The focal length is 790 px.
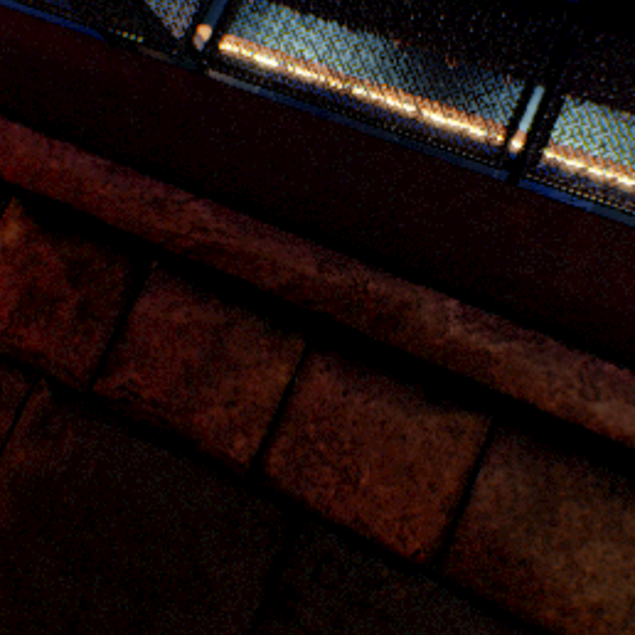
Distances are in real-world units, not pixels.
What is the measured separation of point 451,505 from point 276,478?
40.8 inches

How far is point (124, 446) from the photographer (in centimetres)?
511

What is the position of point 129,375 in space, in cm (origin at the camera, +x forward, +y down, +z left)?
(515, 34, 116)

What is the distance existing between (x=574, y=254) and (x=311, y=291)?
1628 mm

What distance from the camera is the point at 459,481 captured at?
450cm

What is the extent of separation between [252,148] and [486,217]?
1.69m

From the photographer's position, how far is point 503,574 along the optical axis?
4.36m

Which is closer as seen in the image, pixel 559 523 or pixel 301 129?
pixel 559 523

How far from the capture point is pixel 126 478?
16.6 ft

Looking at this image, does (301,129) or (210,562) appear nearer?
(210,562)

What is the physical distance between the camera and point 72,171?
209 inches

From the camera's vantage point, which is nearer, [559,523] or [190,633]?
[559,523]

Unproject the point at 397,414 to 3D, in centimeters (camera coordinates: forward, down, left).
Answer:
(465, 55, -49)

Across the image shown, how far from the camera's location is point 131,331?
204 inches

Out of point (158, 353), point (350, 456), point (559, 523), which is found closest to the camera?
point (559, 523)

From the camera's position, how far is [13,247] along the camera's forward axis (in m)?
5.52

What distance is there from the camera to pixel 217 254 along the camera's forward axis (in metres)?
4.94

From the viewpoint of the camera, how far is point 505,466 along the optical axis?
14.6 feet

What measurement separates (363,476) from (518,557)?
3.15 feet

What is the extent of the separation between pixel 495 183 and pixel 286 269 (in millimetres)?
1443

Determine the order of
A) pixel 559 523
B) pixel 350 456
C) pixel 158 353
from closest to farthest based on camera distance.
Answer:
pixel 559 523, pixel 350 456, pixel 158 353

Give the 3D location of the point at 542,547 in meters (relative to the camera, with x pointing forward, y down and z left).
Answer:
(4.33, 1.23, -1.24)

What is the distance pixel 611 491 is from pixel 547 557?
499 mm
